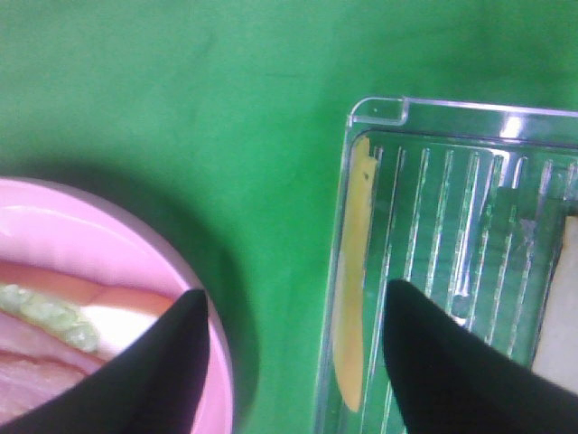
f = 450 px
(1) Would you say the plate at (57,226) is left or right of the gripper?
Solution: left
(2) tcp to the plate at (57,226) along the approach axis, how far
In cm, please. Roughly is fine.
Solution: 11
